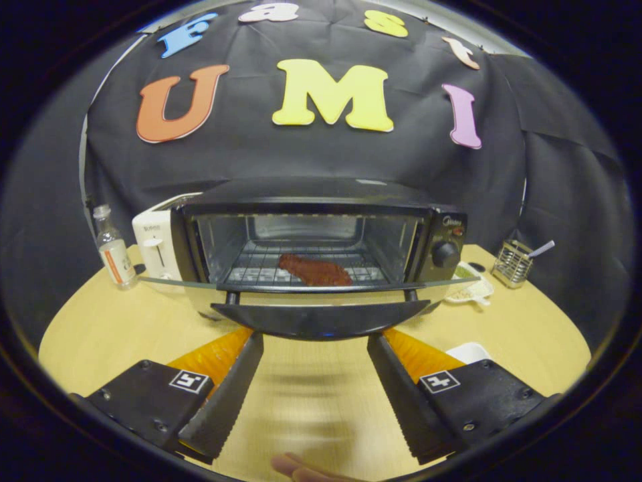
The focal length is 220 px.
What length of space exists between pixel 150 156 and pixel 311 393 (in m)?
0.74

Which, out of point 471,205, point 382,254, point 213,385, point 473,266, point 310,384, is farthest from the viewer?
point 471,205

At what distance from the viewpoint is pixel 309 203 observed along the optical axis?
0.649 ft

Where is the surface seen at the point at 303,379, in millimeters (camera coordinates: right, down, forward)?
(-19, 181, 195)

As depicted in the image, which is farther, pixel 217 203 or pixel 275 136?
pixel 275 136

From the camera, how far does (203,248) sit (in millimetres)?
227

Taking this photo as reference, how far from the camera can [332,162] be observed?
550 mm

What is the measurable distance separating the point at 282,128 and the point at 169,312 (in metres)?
0.55

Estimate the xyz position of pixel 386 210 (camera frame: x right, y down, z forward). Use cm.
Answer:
(6.5, -3.5, 20.7)

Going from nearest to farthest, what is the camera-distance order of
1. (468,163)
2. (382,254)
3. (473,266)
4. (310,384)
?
(310,384), (382,254), (473,266), (468,163)

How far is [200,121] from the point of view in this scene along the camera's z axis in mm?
439

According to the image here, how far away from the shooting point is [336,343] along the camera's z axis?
0.26 meters

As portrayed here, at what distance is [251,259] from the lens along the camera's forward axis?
36.0cm

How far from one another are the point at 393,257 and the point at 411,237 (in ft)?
0.20

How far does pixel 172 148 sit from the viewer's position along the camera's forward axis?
0.45 meters

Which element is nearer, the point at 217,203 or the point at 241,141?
the point at 217,203

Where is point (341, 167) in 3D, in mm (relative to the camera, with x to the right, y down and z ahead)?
(56, -230, 559)

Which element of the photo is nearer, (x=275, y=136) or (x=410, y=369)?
(x=410, y=369)

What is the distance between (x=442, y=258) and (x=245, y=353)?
0.752ft

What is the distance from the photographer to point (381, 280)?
0.31m

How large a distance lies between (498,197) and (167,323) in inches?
44.17

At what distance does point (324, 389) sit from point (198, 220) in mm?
257

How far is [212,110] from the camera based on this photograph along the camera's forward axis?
433 mm
